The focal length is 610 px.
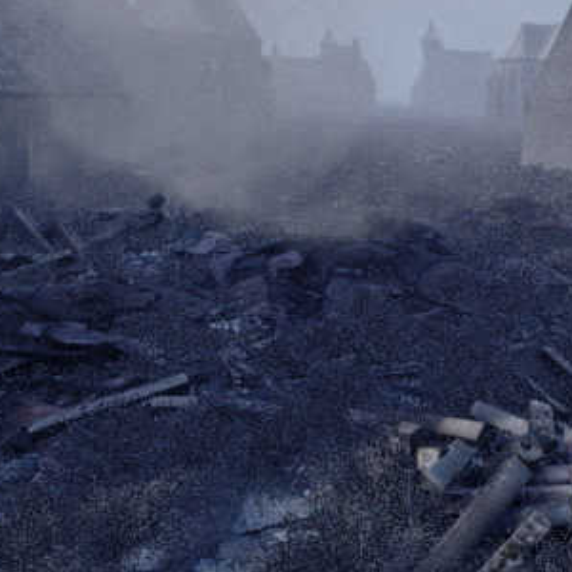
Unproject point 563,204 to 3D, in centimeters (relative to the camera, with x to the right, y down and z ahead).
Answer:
(728, -211, 1492)

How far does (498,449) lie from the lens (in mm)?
4849

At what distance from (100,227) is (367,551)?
9684 mm

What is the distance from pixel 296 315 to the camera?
854 centimetres

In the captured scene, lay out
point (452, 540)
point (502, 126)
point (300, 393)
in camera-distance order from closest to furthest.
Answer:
point (452, 540), point (300, 393), point (502, 126)

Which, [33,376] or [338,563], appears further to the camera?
[33,376]

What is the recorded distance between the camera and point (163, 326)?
796 cm

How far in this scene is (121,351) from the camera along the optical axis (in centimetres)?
696

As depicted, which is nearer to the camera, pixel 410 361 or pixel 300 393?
pixel 300 393

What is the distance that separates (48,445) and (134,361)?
1298 mm

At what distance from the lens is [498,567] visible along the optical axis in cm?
364

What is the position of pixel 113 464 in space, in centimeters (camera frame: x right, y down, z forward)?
(-122, 127, 512)

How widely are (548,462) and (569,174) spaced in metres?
20.3

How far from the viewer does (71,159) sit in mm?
21521

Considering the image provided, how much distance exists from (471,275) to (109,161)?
19456 mm

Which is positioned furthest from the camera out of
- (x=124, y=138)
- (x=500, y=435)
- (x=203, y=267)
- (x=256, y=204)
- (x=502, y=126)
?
(x=502, y=126)

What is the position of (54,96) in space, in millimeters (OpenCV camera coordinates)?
(-6886, -5910, 19465)

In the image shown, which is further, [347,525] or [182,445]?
[182,445]

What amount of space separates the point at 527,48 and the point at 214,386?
73.7m

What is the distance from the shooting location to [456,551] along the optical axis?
155 inches

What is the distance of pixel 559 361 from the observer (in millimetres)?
6148

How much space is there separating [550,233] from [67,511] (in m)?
9.90

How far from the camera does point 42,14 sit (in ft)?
86.3
